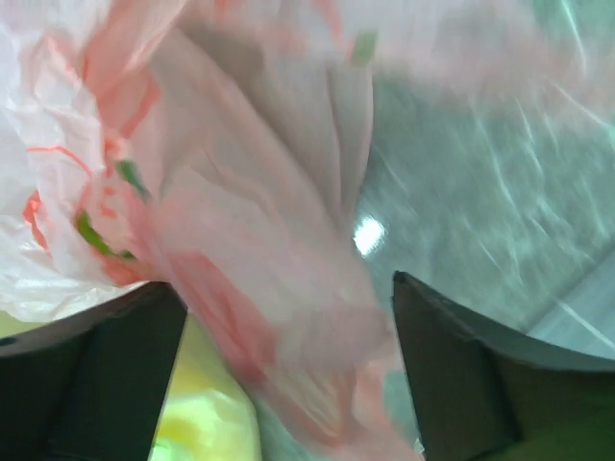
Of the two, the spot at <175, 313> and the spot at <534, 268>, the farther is the spot at <534, 268>.
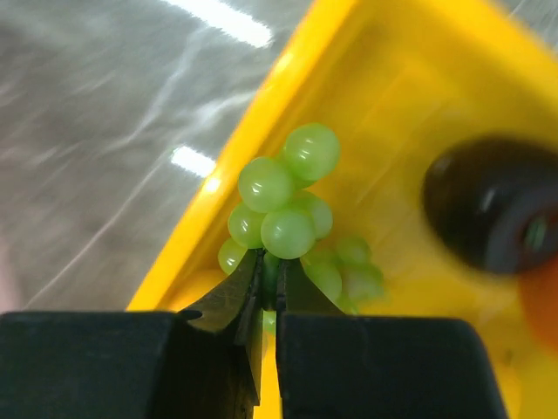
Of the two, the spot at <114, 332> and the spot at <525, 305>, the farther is the spot at <525, 305>.
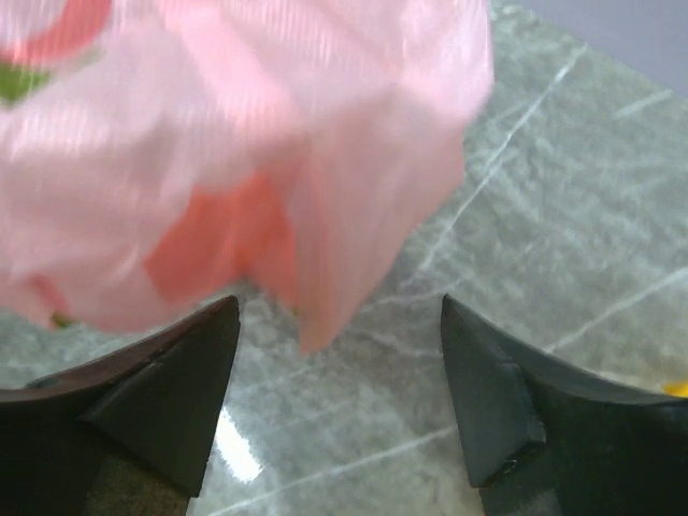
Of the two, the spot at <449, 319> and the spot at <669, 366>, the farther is the spot at <669, 366>.
